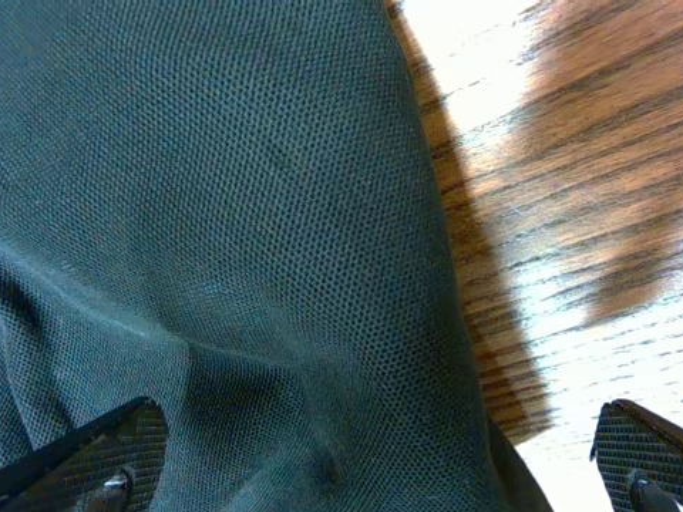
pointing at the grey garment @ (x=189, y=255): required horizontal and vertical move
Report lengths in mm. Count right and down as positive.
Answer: [-42, -29]
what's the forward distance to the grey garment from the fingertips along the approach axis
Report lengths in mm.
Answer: 20
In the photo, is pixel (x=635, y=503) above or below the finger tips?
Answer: below
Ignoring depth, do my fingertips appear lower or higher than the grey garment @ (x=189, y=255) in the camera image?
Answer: lower
